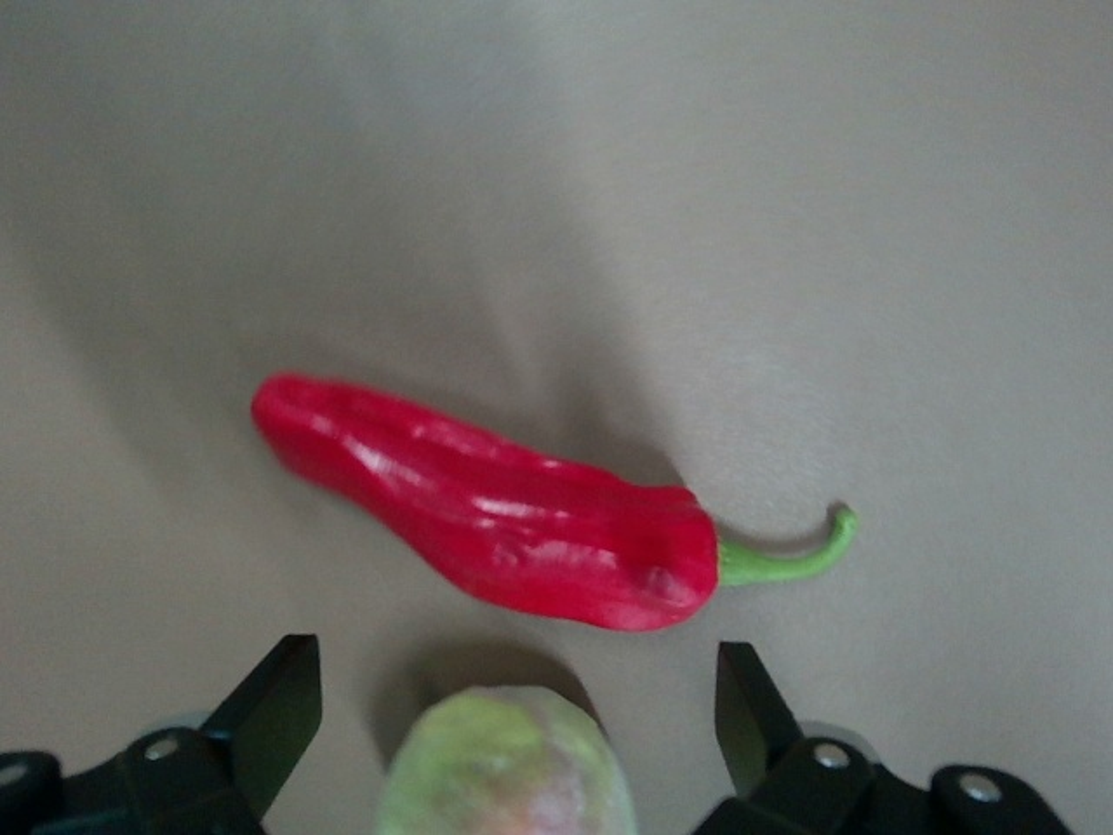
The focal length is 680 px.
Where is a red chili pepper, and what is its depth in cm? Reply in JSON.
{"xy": [539, 534], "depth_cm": 17.6}
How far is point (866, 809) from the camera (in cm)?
9.7
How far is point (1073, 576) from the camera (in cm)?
20.1
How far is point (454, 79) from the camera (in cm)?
17.7
